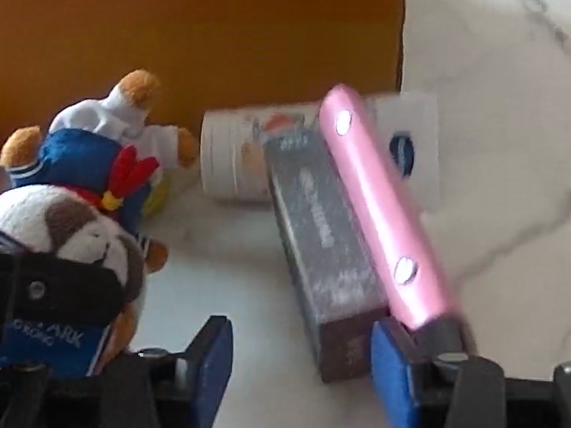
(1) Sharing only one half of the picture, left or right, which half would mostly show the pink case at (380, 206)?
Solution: right
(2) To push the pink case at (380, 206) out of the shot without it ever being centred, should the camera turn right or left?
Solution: left
